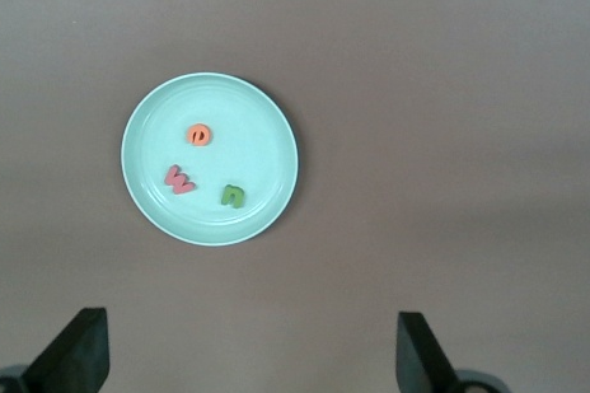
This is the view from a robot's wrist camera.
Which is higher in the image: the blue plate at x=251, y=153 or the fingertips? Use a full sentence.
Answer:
The blue plate at x=251, y=153 is higher in the image.
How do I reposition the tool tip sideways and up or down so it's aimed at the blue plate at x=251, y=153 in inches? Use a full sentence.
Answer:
Pointing the fingers straight at the blue plate calls for a shift of 1.1 inches left and 0.1 inches up.
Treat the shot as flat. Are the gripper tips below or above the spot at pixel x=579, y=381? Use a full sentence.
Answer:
In the shot, the gripper tips are above the spot at pixel x=579, y=381.
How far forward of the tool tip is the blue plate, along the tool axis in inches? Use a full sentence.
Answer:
The forward offset of the blue plate from the gripper's fingertips along the gripper's axis is 15.7 inches.
